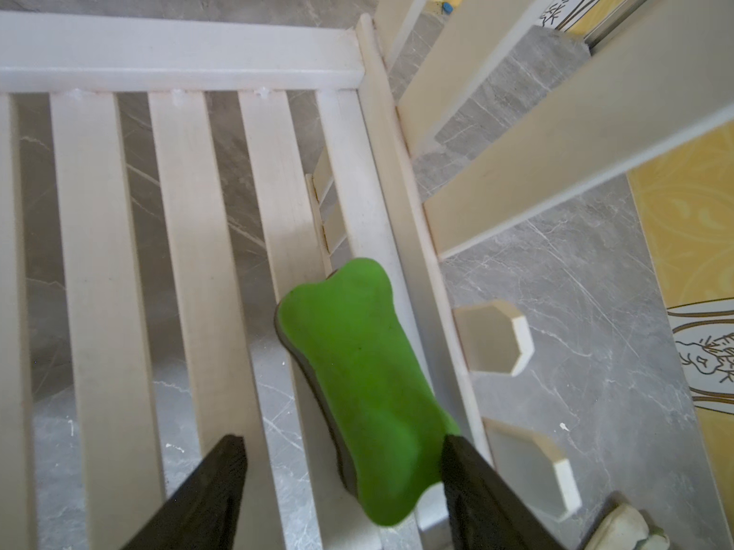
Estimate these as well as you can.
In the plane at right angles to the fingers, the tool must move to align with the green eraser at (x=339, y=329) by 0.1 cm to the right and 2.9 cm up.
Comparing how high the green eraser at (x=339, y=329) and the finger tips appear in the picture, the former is higher.
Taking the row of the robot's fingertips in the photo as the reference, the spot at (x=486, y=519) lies below it.
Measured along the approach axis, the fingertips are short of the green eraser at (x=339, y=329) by 1.9 cm.
